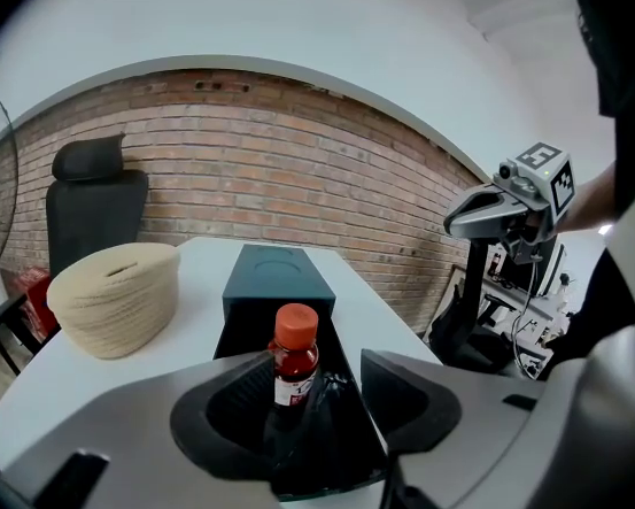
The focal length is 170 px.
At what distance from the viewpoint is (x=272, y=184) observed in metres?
0.686

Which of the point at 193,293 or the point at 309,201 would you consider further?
the point at 309,201

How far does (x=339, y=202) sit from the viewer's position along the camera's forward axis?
0.790 m

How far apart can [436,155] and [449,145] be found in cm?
11.5

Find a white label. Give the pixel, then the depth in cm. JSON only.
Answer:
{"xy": [291, 392], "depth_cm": 12.0}

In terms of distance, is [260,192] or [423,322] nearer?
[260,192]

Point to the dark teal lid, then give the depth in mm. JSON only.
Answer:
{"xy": [278, 274], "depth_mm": 287}

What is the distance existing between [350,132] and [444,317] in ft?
3.510

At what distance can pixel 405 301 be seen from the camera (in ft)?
3.722

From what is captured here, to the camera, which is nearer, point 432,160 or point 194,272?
point 194,272

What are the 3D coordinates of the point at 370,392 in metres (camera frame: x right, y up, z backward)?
(0.029, -0.074, -0.076)

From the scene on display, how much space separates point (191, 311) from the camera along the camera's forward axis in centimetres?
24.6

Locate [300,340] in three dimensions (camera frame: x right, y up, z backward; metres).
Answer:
(-0.012, -0.060, -0.112)

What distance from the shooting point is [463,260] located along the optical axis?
1.209 meters

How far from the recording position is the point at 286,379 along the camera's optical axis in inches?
4.52

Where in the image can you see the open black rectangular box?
(345, 431)

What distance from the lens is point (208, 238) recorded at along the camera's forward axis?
2.136ft

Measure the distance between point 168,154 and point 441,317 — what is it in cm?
155.9

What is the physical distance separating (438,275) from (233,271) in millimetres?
1380

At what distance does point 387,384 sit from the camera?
6.3cm
